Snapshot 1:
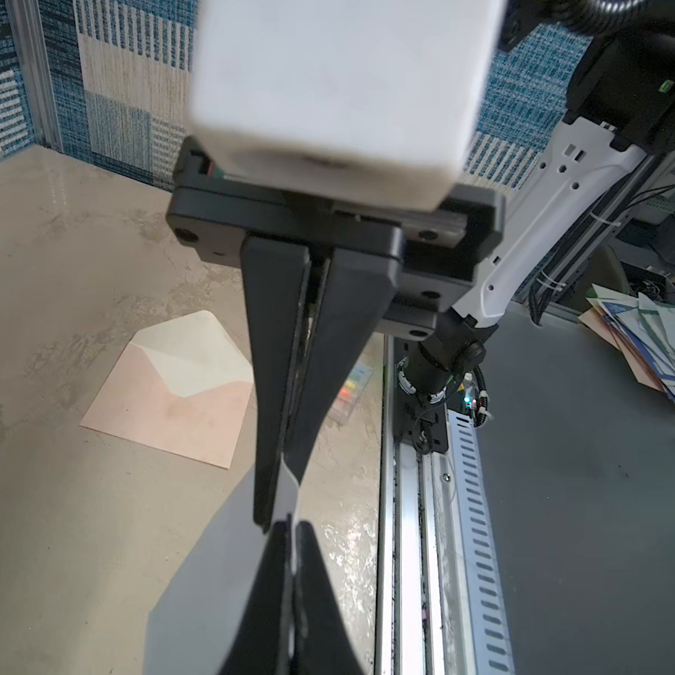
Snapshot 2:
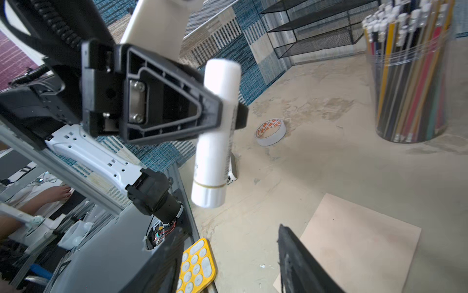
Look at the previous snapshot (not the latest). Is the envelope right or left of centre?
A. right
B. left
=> B. left
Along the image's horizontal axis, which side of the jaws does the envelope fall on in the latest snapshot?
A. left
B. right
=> B. right
